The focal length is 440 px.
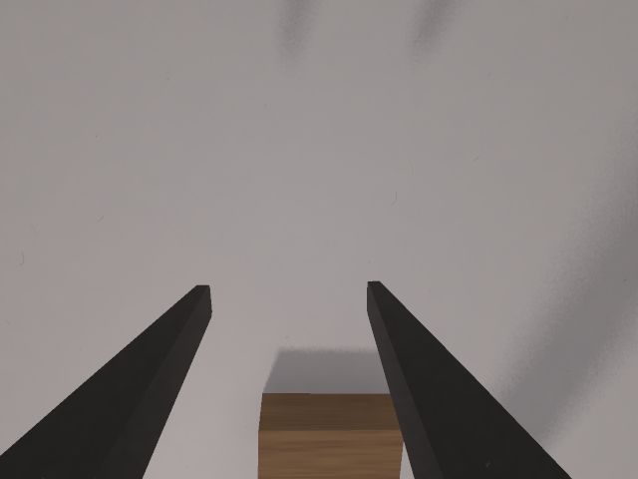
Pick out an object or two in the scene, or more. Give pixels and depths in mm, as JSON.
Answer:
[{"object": "block", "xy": [329, 436], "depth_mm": 249}]

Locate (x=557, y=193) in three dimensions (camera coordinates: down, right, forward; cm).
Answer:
(-2.8, 14.2, 26.0)

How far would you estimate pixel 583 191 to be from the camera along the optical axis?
26.1cm

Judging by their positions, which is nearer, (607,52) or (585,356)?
(607,52)

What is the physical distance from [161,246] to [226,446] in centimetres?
14.0

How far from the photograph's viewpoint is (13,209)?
24.2 centimetres

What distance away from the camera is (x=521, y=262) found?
0.269m

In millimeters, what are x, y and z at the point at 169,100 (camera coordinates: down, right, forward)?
(-75, -80, 233)

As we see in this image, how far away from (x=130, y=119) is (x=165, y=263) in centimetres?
8.3

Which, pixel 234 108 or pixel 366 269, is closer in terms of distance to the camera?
pixel 234 108

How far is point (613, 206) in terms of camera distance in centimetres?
26.4

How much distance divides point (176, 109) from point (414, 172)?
136 mm

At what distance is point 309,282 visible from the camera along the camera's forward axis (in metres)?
0.264

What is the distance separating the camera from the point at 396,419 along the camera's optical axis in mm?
260

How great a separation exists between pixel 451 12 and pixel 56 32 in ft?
0.673

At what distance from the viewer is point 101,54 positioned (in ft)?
0.741

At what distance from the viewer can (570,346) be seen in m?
0.286
